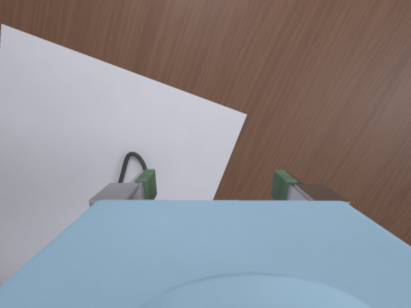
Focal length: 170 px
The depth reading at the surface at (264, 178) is 26.8 cm.
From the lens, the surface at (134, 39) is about 21.8 cm away.
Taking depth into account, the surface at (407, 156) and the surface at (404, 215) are 10.7 cm apart.
